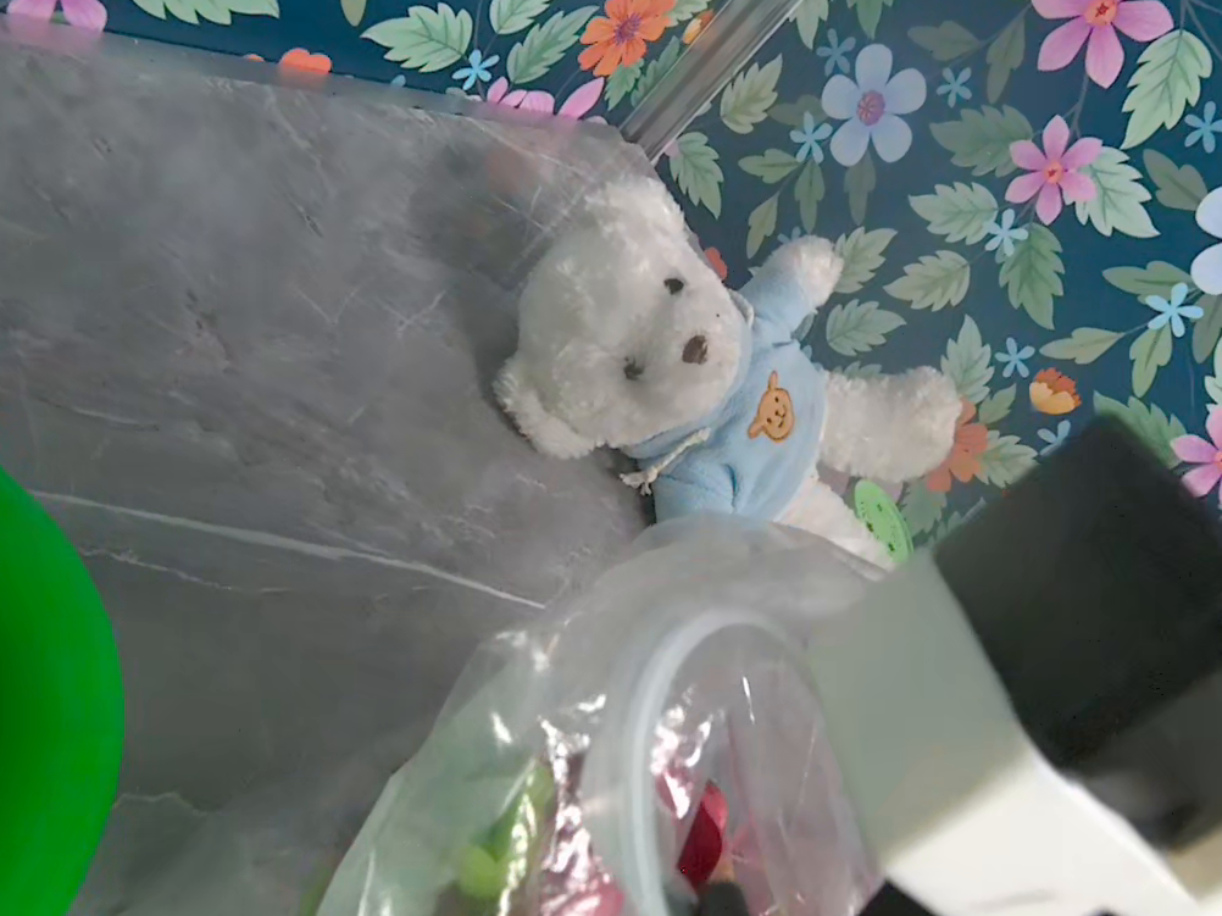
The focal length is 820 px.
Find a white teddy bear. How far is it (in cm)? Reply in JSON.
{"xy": [664, 366], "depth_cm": 42.1}
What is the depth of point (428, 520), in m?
0.372
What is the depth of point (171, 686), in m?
0.267
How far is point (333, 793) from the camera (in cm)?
28.8
